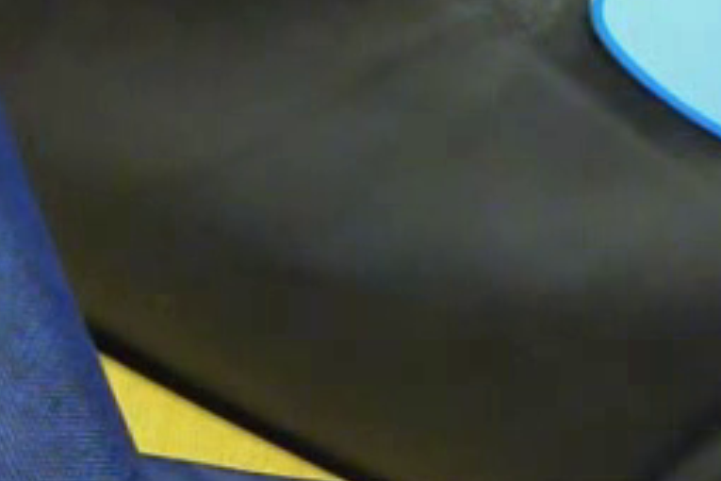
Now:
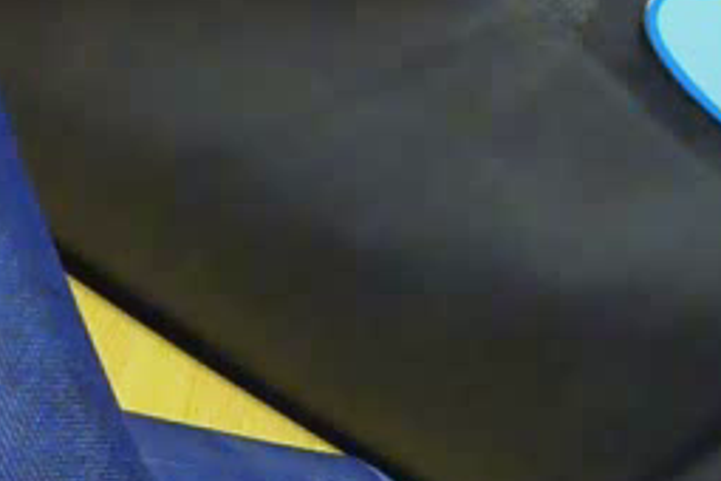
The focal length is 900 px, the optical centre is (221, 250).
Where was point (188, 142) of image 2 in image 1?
[141, 176]
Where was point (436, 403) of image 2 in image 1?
[420, 416]
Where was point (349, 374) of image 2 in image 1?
[323, 397]
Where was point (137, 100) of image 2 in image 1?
[86, 137]
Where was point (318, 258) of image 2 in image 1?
[284, 282]
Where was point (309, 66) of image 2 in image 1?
[254, 90]
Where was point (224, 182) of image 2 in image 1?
[182, 213]
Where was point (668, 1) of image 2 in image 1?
out of view
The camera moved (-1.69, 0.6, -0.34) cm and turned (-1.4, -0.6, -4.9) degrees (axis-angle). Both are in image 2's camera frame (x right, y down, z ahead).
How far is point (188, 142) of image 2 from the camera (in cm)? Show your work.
In image 1: (141, 176)
Lens distortion: too large to triangulate
Depth ≈ 53.6 cm
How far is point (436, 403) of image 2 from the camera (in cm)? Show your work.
In image 1: (420, 416)
Lens distortion: too large to triangulate
Depth ≈ 61.5 cm
